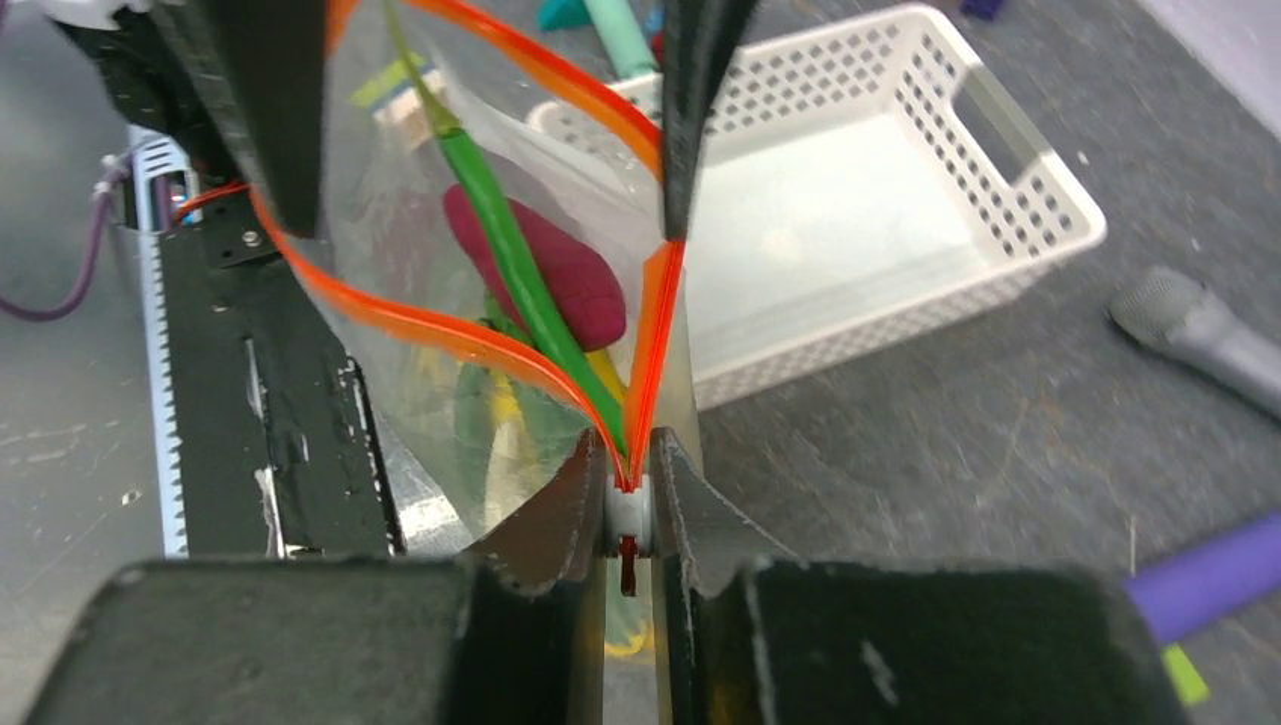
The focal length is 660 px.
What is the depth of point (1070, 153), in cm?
49.5
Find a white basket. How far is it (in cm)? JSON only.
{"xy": [869, 234], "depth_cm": 46.3}
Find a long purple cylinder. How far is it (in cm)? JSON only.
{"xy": [1189, 589], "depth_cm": 33.7}
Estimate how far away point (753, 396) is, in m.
0.418
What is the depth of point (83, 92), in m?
0.526
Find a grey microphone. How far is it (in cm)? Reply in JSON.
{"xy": [1166, 310], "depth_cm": 39.4}
